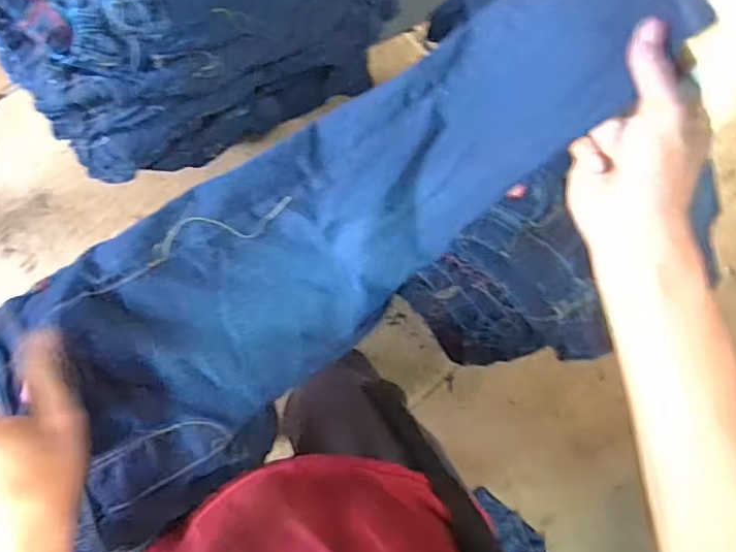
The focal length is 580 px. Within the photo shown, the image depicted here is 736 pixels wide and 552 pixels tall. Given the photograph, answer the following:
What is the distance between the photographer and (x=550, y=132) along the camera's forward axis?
0.438 meters

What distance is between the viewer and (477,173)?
47.1 centimetres

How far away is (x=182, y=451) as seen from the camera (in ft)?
1.583

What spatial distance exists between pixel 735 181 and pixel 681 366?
176.1cm

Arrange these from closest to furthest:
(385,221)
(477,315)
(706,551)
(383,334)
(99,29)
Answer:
(706,551), (385,221), (99,29), (477,315), (383,334)

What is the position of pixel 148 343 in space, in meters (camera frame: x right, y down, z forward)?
(-0.180, 0.055, 0.457)

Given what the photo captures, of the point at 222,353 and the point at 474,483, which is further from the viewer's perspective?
the point at 474,483

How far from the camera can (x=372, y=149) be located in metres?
0.487

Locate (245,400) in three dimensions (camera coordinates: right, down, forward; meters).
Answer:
(-0.106, 0.106, 0.490)

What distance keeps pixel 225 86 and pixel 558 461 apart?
153.3cm

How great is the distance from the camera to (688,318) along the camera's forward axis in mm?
368

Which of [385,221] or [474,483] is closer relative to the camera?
[385,221]

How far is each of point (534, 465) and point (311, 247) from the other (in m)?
1.660

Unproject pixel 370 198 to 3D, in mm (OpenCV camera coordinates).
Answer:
(0, -65, 483)

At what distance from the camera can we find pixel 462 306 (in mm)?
893

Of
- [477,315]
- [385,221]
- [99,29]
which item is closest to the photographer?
[385,221]

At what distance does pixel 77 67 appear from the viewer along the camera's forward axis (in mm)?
736

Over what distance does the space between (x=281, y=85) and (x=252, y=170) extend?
672 mm

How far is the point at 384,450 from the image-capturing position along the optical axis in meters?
0.633

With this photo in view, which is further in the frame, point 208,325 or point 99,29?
point 99,29

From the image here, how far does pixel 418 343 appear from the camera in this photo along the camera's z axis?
5.048ft

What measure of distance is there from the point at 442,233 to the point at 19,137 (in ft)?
3.795

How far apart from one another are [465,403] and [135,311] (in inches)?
52.64
